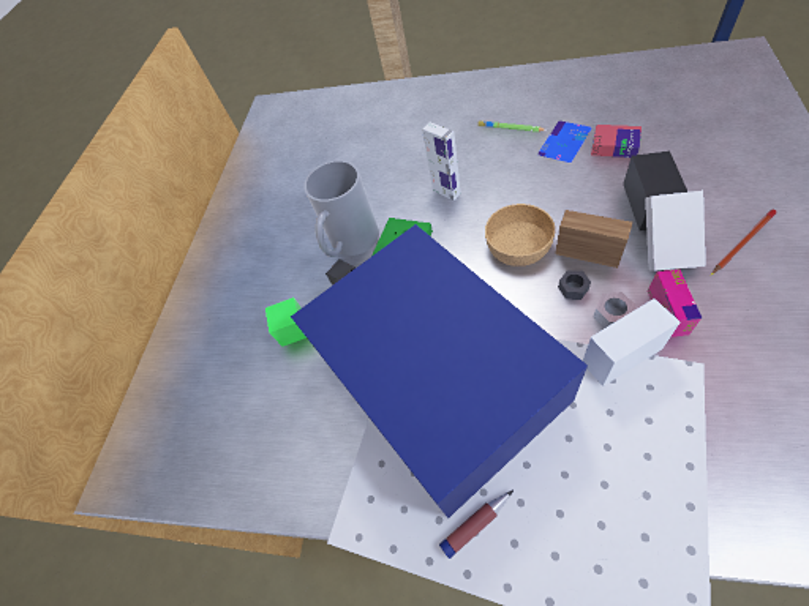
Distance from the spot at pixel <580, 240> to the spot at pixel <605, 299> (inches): 3.1 inches
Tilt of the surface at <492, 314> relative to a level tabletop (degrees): 0°
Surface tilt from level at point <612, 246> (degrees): 90°
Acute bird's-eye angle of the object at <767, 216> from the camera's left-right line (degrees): 40°
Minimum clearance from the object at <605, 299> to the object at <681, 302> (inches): 1.0 inches
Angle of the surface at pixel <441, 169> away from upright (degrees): 0°
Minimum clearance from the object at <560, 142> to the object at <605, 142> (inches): 0.4 inches
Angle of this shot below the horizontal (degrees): 56°
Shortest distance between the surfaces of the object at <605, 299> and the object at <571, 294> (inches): 0.7 inches
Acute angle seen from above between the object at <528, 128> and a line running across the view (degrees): 22°
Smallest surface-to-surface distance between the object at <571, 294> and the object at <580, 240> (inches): 1.1 inches
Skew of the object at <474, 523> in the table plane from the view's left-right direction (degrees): 37°
